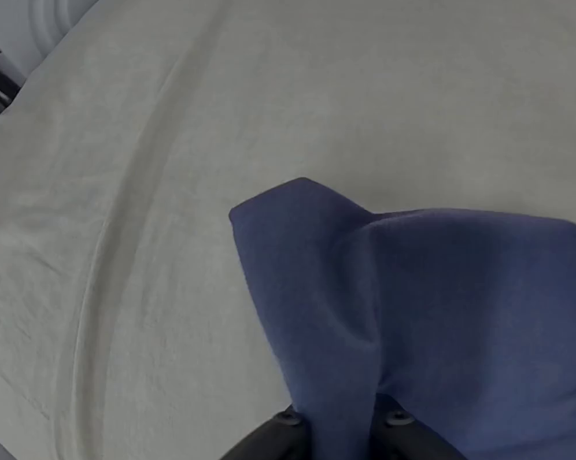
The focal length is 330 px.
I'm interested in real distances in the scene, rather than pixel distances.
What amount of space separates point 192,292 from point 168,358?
0.153 feet

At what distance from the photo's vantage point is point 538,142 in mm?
195

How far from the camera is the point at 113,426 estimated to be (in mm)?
189

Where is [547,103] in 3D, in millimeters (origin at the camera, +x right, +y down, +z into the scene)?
(213, -115, 206)

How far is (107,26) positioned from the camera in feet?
1.466

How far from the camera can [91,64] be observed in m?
0.392

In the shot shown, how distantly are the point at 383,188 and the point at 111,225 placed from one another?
0.698ft

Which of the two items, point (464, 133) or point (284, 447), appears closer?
point (284, 447)

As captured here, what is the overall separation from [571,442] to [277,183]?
25.7 cm

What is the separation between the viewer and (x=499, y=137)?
0.669 feet

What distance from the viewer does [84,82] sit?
37.3 centimetres

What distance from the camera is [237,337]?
19.3cm

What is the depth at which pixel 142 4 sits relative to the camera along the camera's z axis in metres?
0.448

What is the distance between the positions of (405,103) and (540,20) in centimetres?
24.0

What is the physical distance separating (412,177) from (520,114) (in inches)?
4.60

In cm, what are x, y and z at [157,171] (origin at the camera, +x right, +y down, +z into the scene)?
(-10.8, -4.8, 25.9)

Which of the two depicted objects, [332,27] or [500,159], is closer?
[500,159]

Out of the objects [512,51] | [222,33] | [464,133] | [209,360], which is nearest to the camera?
[209,360]

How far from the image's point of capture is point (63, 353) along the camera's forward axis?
0.220 m

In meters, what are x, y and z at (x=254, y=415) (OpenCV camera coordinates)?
(-0.023, 0.107, 0.172)

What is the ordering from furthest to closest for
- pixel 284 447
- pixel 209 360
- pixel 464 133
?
pixel 464 133 → pixel 209 360 → pixel 284 447

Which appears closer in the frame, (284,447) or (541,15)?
(284,447)

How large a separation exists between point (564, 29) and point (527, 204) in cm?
27.3
